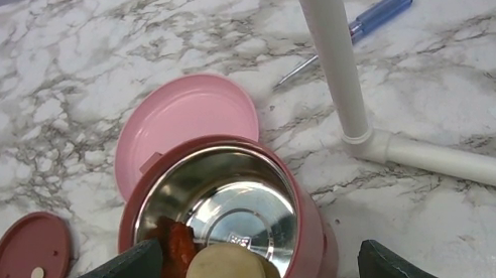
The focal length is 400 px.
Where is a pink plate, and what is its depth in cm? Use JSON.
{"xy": [197, 105], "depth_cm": 51.7}
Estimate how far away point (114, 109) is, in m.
0.574
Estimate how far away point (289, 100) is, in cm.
48.1
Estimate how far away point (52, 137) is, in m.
0.600
